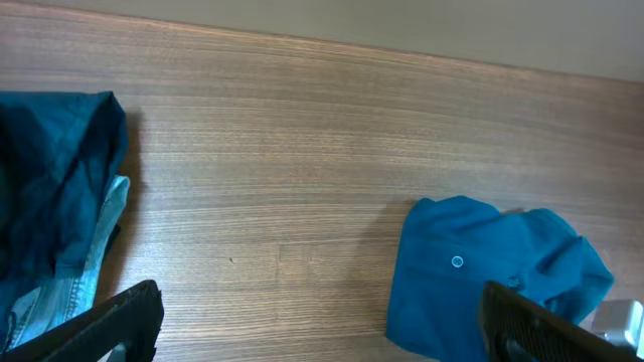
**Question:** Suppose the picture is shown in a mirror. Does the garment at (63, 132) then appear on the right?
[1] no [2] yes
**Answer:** 2

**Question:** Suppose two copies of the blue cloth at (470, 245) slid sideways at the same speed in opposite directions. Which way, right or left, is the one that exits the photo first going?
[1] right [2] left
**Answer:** 1

